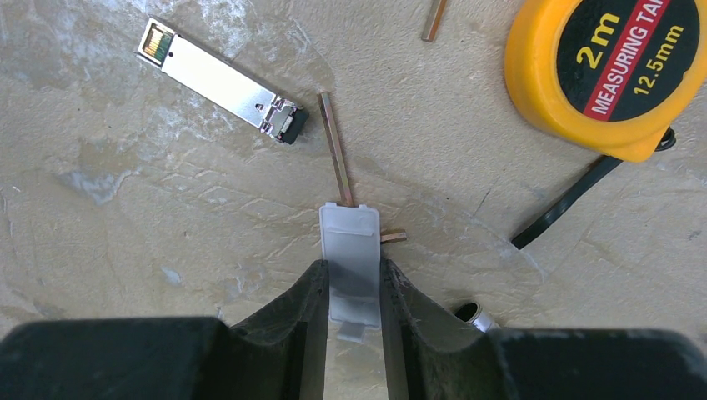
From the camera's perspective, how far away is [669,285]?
0.156m

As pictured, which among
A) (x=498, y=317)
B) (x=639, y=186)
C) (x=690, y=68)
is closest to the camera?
(x=690, y=68)

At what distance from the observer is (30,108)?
12.9cm

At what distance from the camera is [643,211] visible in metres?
0.143

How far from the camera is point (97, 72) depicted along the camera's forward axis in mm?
125

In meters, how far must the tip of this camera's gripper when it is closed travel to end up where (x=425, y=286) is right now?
0.032

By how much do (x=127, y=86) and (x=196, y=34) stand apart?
0.032m

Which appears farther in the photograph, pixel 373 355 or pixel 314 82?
pixel 373 355

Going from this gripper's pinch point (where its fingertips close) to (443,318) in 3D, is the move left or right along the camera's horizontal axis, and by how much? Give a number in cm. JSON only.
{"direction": "right", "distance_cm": 2.1}

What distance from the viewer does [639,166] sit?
0.137 meters

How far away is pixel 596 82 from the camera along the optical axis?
0.348ft

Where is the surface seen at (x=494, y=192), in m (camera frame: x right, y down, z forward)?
(0.052, -0.005, 0.140)

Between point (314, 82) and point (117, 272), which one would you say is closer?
point (314, 82)

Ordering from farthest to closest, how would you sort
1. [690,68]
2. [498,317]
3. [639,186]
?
[498,317] → [639,186] → [690,68]

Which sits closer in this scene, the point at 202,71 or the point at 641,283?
the point at 202,71

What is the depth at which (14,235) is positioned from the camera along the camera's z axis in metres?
0.147

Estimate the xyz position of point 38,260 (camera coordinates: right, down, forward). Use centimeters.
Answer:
(-13.6, 2.3, 15.2)

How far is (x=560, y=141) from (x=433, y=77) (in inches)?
2.11

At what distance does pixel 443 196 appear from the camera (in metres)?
0.141

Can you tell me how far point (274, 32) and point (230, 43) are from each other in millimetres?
16

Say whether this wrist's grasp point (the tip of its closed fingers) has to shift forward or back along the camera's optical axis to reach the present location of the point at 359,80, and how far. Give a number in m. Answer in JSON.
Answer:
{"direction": "back", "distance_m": 0.023}

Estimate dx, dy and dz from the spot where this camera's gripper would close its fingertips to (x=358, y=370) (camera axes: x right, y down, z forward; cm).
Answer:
(0.1, 5.3, 2.5)

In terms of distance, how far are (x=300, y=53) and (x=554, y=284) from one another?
0.139 m

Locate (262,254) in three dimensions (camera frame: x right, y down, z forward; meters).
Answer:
(-0.041, 0.021, 0.150)

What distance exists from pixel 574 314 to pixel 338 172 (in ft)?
0.406

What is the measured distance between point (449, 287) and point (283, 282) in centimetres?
7.1

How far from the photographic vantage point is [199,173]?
0.452 feet
